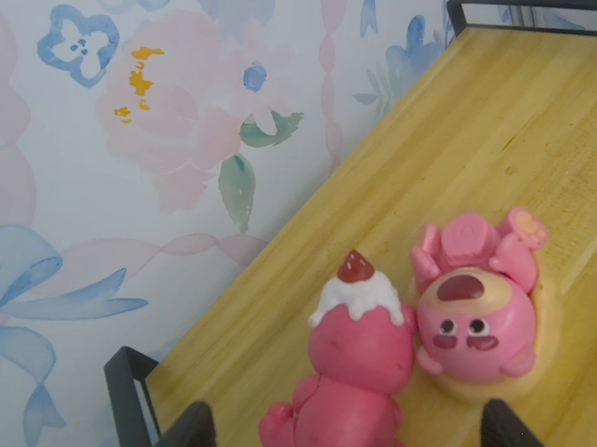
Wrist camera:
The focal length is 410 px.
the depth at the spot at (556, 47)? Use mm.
About 209 millimeters.
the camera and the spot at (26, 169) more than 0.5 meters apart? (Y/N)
N.
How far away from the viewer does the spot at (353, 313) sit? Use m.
About 0.134 meters.
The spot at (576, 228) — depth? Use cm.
About 15.2 centimeters.
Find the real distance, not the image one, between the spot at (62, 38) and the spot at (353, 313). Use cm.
About 36.3 centimeters.
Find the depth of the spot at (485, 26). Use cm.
About 25.2 centimeters.
